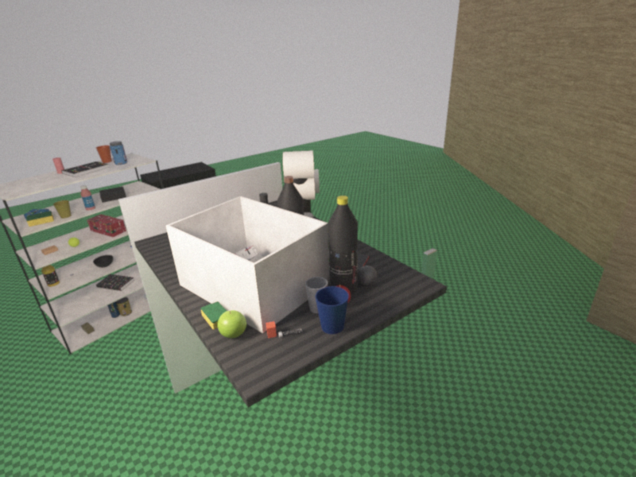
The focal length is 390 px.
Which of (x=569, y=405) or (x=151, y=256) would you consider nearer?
(x=151, y=256)

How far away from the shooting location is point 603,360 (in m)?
2.103

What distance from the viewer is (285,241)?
52.96 inches

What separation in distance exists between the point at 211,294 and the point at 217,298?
0.031 metres

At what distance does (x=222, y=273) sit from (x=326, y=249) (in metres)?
0.323

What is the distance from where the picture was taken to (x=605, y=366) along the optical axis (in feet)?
6.786

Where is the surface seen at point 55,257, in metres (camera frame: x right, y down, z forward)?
(-1.431, 0.102, 2.145)

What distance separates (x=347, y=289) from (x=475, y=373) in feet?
4.205

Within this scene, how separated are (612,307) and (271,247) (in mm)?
2052

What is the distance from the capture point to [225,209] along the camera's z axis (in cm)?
137.5

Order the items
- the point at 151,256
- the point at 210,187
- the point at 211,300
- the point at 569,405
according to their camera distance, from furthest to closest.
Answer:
the point at 569,405
the point at 210,187
the point at 151,256
the point at 211,300

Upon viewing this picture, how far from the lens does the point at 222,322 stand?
1.043 metres

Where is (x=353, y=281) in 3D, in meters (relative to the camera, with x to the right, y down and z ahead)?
(0.109, 0.131, 1.212)

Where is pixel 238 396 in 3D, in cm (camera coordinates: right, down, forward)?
(-40.3, 79.5, 198.4)

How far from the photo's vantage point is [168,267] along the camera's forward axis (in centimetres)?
142.3

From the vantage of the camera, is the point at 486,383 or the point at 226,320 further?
the point at 486,383

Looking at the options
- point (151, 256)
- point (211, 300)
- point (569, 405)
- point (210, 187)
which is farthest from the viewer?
point (569, 405)

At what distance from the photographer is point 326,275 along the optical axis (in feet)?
4.137

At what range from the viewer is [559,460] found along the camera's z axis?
162.9 centimetres

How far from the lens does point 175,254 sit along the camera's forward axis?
1.252 metres

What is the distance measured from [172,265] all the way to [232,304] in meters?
0.424

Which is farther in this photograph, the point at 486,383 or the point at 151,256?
the point at 486,383

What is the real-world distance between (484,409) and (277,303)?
52.42 inches
